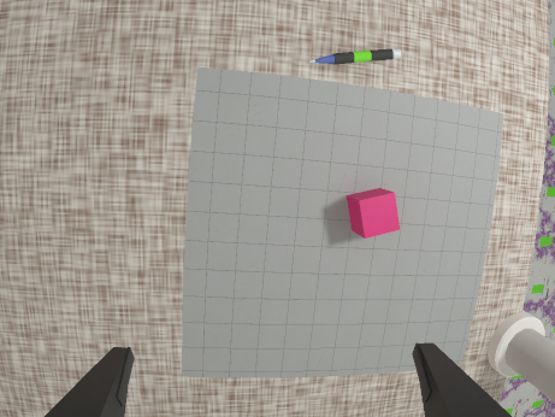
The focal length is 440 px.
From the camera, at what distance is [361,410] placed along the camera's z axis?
1.624 ft

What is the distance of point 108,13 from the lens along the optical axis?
37.7 cm

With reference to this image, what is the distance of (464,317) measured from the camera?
49.9cm

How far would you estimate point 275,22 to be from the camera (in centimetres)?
40.7

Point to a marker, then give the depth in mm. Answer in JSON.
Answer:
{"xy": [360, 57], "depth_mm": 416}

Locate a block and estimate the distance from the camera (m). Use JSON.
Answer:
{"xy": [373, 212], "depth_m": 0.415}

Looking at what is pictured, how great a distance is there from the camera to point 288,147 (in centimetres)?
42.9

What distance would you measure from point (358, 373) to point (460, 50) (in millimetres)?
389

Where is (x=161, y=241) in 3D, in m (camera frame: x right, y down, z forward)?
(-0.113, 0.032, 0.422)

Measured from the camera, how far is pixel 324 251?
452 millimetres

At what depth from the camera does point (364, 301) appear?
0.470 metres

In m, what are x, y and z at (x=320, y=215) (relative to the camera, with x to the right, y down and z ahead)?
(0.044, 0.007, 0.446)

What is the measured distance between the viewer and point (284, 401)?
47.4 cm
